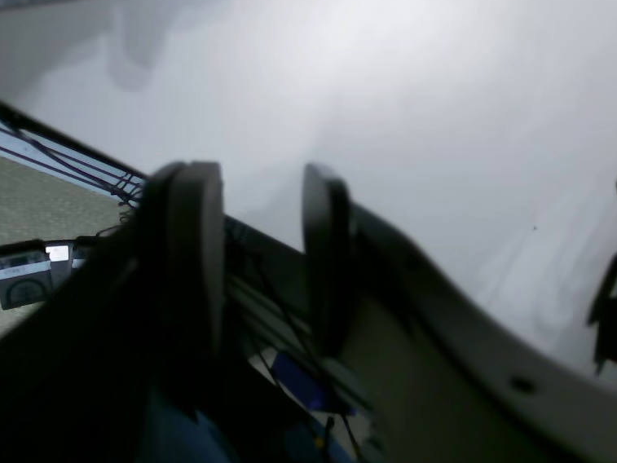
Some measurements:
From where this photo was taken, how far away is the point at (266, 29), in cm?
It's 23.0 cm away.

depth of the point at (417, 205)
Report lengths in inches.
Roughly 13.2 in from the viewpoint.

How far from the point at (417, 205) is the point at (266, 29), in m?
They're about 0.170 m apart.

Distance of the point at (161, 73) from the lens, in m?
Its depth is about 0.203 m.

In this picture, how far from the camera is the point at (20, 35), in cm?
I'd estimate 16.4 cm.

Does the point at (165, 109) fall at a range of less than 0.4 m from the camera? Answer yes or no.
yes

